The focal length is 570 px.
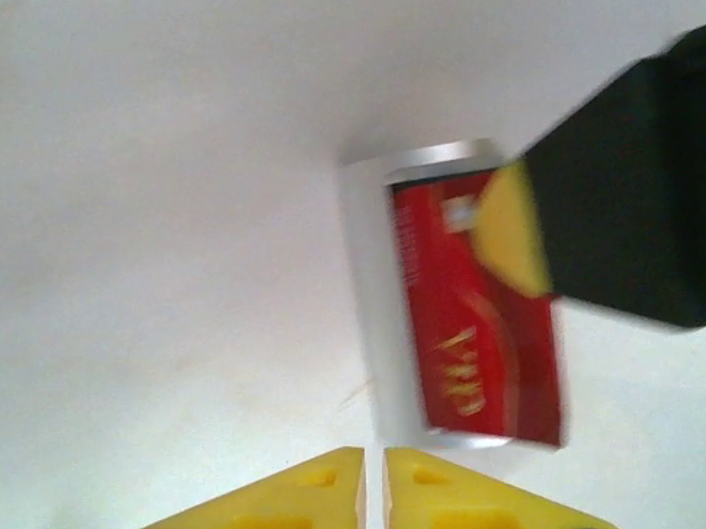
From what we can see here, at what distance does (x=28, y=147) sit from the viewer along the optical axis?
0.531ft

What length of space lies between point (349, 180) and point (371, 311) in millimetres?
50

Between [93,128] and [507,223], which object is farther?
[93,128]

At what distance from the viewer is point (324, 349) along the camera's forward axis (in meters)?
0.208

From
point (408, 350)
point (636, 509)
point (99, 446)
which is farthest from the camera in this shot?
point (636, 509)

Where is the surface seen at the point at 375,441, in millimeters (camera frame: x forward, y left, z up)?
(219, -9, -68)

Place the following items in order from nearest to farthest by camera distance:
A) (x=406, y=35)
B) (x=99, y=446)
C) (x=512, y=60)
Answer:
(x=99, y=446) < (x=406, y=35) < (x=512, y=60)

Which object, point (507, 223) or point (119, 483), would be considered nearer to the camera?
point (507, 223)

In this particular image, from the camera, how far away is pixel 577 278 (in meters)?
0.134

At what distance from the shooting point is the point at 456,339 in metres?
0.187

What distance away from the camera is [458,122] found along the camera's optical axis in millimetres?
246

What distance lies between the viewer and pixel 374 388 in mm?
219

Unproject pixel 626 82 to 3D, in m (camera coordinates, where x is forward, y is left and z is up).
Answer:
(0.117, -0.057, 0.038)

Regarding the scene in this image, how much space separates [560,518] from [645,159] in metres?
0.080

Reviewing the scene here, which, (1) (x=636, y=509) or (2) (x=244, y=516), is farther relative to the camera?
(1) (x=636, y=509)

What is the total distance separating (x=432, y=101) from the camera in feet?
0.783

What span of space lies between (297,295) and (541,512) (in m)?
0.144

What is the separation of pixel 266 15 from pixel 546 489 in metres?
0.238

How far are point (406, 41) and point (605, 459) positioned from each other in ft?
0.746

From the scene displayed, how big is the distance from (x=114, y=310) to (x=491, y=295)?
0.115 m

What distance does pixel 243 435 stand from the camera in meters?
0.192

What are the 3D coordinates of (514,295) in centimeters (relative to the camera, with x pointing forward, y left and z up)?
(17.0, -4.9, -0.9)

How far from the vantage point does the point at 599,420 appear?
0.289m
